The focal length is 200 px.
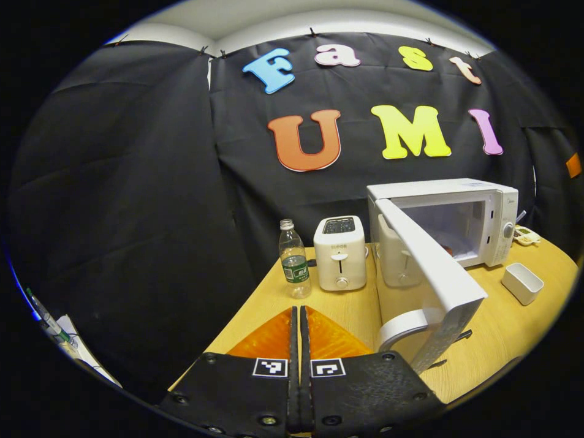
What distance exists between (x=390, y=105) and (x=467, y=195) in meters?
0.616

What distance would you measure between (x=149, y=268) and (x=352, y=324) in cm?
65.4

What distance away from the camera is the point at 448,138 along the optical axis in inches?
24.04

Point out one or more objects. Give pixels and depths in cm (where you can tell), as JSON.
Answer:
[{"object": "white toaster", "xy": [339, 253], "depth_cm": 41.4}, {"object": "microwave", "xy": [467, 200], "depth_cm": 30.6}, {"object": "clear water bottle", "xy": [295, 259]}, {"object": "white dish", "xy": [523, 282]}]

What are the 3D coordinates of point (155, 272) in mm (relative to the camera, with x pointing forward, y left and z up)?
(549, 486, -209)

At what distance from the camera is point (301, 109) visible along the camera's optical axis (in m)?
0.720

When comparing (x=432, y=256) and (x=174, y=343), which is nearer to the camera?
(x=432, y=256)

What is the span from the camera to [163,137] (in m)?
0.554

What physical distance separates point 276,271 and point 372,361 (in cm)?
56.6

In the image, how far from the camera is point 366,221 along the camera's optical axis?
0.770m

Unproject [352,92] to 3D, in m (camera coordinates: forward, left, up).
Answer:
(0.662, -0.251, 0.633)

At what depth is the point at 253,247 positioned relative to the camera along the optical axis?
34.37 inches

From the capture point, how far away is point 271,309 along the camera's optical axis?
0.416 metres

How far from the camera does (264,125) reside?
2.467 ft

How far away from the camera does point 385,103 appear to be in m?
0.646

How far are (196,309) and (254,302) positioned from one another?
15.67 inches

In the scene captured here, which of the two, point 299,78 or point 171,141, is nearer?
point 171,141

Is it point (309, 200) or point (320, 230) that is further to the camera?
point (309, 200)
